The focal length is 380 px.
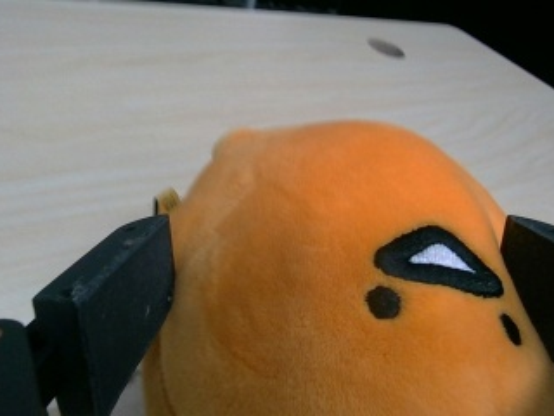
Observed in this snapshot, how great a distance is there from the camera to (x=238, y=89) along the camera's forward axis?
30.5 centimetres

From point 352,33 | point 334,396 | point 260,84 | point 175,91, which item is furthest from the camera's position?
point 352,33

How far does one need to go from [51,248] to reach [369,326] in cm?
15.6

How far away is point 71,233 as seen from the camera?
18.1 centimetres

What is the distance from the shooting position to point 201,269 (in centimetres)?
9.5

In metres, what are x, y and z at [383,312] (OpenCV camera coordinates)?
(0.022, 0.021, 0.074)

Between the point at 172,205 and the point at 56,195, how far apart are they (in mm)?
57

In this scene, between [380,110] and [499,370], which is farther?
[380,110]

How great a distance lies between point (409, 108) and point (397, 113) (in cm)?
2.4

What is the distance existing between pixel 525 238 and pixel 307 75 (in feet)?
0.98

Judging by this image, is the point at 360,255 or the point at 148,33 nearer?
the point at 360,255

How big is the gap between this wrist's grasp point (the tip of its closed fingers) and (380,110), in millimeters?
257

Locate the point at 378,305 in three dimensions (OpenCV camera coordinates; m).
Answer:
(0.021, 0.020, 0.075)

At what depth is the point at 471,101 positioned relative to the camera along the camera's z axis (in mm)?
405

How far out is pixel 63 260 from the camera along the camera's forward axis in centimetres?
17.0

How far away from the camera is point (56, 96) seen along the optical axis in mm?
248

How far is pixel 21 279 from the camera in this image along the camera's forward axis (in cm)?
16.1

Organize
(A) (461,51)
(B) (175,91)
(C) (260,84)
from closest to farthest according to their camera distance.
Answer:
(B) (175,91) < (C) (260,84) < (A) (461,51)

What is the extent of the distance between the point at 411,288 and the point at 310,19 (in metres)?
0.46

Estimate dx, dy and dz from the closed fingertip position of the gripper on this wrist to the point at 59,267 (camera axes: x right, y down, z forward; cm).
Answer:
(-11.0, 1.8, 5.5)

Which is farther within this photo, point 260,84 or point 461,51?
point 461,51

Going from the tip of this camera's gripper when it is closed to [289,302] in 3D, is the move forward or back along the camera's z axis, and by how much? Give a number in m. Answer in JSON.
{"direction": "back", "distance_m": 0.033}

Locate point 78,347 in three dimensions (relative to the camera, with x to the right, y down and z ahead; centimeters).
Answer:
(-3.1, 2.2, 6.2)

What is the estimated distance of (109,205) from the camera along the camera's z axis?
19.7 cm

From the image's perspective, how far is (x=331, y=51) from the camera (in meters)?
0.41

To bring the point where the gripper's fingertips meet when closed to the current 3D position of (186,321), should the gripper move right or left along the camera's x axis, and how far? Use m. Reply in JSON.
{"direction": "left", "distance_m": 0.038}

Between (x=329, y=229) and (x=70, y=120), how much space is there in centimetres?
21.1
